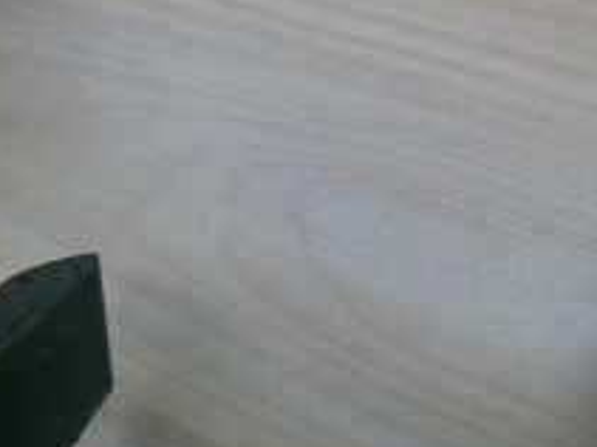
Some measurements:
> Camera-to-pixel (142,196) range? Answer in a sentence.
Pixel (142,196) is at a depth of 12.5 centimeters.
> What's the camera depth reading for pixel (18,15)? Answer in a sentence.
Pixel (18,15) lies at roughly 15.0 centimeters from the camera.
> From where this photo was taken, how far away is pixel (74,312)? Answer in a sentence.
The scene depth at pixel (74,312) is 7.3 centimeters.
> which is deeper pixel (154,400) or pixel (510,46)
Answer in a sentence.
As for pixel (154,400) and pixel (510,46), the farther away is pixel (510,46).
> How much further from the lens than pixel (77,273) is pixel (522,74)? Answer in a sentence.
Pixel (522,74) is more remote from the camera than pixel (77,273) by 5.6 centimeters.
> What's the length of the vector from pixel (522,74) to pixel (142,196)? Answer in a sentence.
distance from pixel (522,74) to pixel (142,196) is roughly 8.4 centimeters
